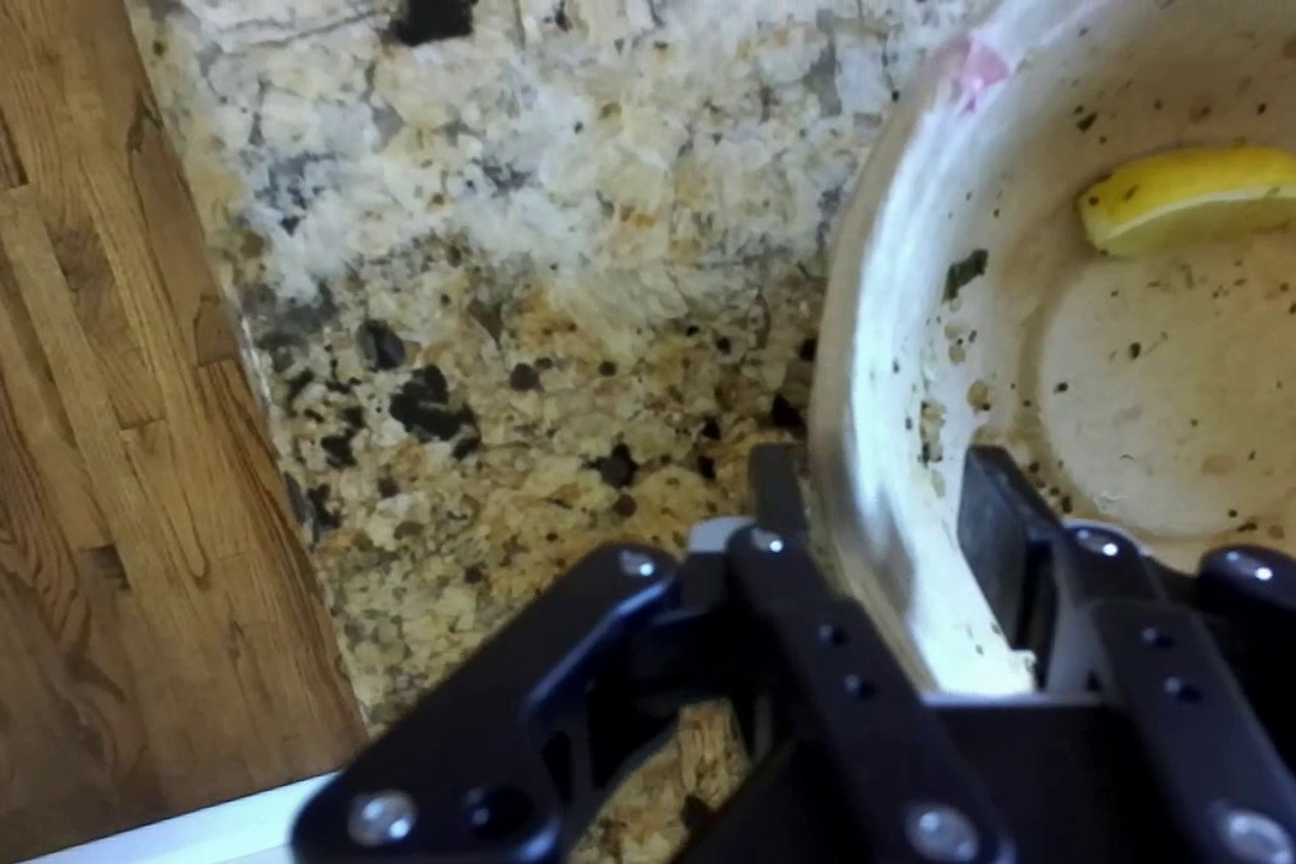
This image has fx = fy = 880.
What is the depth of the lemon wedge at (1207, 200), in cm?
21.5
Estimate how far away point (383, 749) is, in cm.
8.6
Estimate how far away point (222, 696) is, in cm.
120.5
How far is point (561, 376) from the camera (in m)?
0.226
